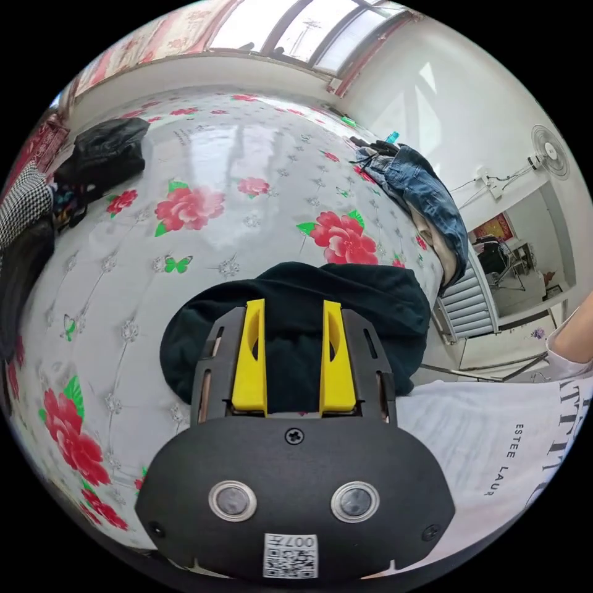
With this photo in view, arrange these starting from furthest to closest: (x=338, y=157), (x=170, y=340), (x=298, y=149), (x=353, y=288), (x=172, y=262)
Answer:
(x=338, y=157)
(x=298, y=149)
(x=353, y=288)
(x=172, y=262)
(x=170, y=340)

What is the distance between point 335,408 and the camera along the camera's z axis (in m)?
0.061

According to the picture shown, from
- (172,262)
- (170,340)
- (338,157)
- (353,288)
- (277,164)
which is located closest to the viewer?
(170,340)

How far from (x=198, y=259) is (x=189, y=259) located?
0.014 meters

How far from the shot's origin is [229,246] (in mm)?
263

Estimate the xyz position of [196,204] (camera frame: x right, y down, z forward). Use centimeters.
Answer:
(-19.1, -18.0, 26.2)

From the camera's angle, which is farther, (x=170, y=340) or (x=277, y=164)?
(x=277, y=164)

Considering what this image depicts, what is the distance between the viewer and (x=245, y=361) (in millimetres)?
76

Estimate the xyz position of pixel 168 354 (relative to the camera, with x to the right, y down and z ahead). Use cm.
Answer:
(-15.8, 6.5, 17.0)

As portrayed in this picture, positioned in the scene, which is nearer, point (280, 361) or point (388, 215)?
point (280, 361)

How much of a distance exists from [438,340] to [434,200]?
195.8 centimetres

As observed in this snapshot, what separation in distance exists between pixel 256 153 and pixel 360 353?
0.551 m

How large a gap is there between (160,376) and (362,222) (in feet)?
1.757

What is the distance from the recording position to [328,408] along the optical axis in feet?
0.201

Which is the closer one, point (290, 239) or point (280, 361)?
point (280, 361)

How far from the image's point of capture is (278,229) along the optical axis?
1.020ft

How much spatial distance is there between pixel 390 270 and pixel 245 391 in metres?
0.403

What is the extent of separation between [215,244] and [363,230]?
0.355m

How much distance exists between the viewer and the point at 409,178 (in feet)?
1.679

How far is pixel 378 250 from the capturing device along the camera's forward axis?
0.407 m

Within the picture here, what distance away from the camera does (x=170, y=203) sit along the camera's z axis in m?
0.242

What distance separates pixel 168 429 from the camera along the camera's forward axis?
0.483 ft

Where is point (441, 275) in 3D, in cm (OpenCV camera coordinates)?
(62.1, -11.2, 59.0)
